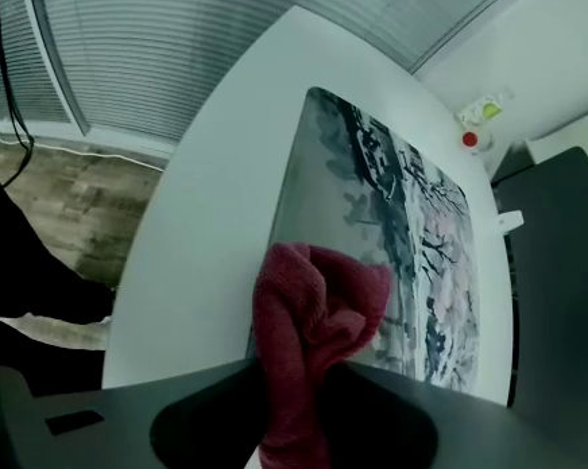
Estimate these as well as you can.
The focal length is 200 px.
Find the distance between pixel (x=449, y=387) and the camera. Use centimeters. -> 15.2 centimeters.
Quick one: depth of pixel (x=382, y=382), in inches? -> 2.4 inches.
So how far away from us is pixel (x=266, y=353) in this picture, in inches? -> 3.3 inches.
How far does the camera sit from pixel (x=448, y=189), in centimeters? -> 26.1 centimeters.
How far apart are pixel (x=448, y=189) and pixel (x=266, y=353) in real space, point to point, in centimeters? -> 32.7 centimeters.
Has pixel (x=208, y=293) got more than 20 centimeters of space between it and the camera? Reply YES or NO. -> NO.
